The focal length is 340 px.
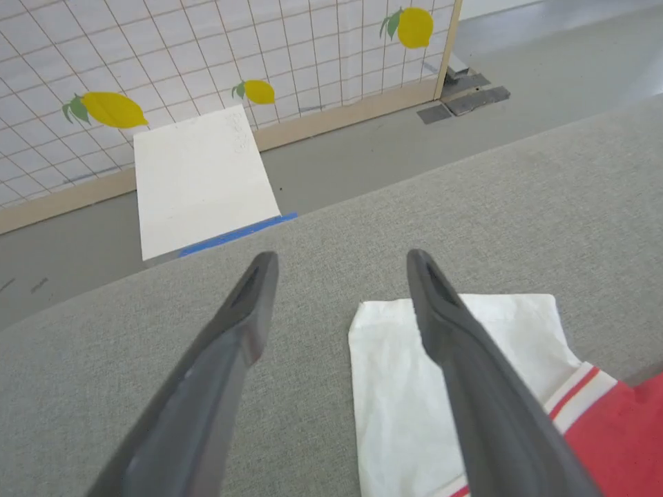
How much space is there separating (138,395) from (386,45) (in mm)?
718

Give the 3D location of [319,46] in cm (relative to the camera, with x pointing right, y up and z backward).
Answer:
(-2.3, 38.2, -61.6)

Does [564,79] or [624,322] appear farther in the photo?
[564,79]

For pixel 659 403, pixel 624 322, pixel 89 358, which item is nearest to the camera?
pixel 659 403

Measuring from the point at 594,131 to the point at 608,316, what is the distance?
0.641 feet

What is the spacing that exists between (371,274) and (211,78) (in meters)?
0.543

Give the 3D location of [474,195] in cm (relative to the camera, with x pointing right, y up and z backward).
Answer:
(11.7, 4.4, -27.5)

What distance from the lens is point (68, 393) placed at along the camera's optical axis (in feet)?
0.720

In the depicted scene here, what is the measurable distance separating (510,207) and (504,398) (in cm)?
23.7

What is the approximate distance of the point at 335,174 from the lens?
30.04 inches

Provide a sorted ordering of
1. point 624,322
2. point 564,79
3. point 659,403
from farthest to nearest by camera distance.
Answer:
point 564,79, point 624,322, point 659,403

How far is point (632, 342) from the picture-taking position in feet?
0.661

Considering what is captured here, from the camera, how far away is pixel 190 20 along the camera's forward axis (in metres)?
0.505

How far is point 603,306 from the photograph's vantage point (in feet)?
0.701

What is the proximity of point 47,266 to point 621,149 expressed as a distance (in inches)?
37.73

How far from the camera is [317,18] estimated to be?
22.54 inches

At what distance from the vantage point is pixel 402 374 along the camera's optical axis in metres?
0.201

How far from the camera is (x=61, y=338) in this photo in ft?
0.801

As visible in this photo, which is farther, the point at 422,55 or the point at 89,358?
the point at 422,55

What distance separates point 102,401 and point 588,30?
4.644ft

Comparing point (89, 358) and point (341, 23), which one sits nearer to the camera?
point (89, 358)

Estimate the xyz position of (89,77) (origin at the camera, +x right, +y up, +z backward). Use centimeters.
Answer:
(-39.4, 27.8, -52.1)

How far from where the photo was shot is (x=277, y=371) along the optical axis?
212mm
